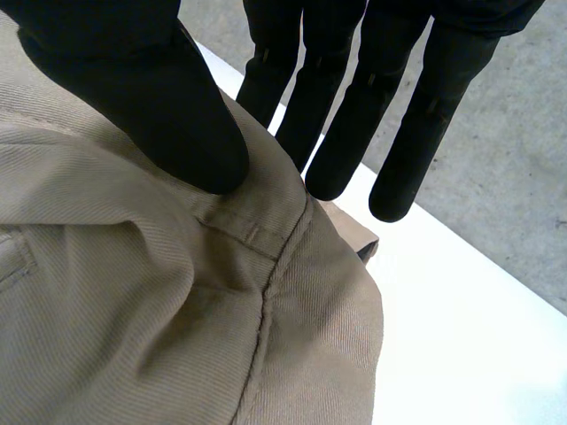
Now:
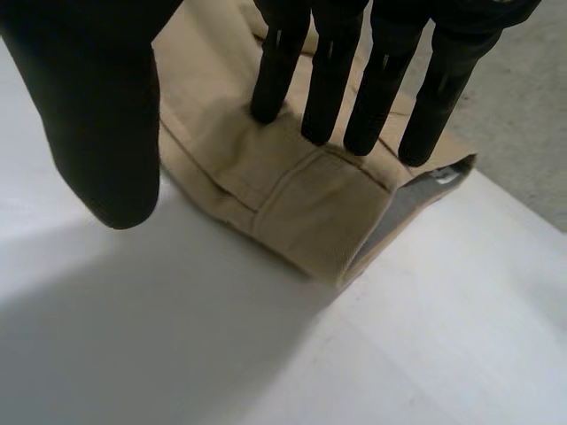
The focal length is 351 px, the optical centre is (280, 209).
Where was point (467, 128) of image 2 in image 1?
[440, 190]
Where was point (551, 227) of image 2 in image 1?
[528, 291]
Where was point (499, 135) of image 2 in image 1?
[471, 198]
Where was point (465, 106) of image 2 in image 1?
[437, 168]
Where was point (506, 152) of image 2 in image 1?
[479, 214]
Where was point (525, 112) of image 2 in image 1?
[495, 176]
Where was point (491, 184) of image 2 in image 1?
[466, 246]
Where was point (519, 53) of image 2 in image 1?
[486, 120]
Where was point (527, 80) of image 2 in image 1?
[495, 145]
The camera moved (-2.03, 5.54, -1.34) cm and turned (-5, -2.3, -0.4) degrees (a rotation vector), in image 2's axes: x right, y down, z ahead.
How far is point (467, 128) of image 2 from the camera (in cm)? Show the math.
Same point in image 1: (440, 190)
Lens distortion: small
With the camera's turn undone = (440, 190) rotated by (5, 2.3, 0.4) degrees = (459, 160)
Shift in y = 160 - 128 = 32 px
Pixels from centre = 160 - 209 = -49 px
Depth = (focal length * move down - pixels from centre * move ahead) / shift = (351 * 5.54 - (-49) * (-1.34)) / 32 = (1944.54 - 65.66) / 32 = 1878.88 / 32 = 58.7 cm
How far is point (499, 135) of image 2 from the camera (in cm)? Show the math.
Same point in image 1: (471, 198)
Lens distortion: small
With the camera's turn undone = (471, 198) rotated by (5, 2.3, 0.4) degrees = (491, 168)
Shift in y = 168 - 135 = 33 px
Pixels from centre = 168 - 209 = -41 px
Depth = (focal length * move down - pixels from centre * move ahead) / shift = (351 * 5.54 - (-41) * (-1.34)) / 33 = (1944.54 - 54.94) / 33 = 1889.6 / 33 = 57.3 cm
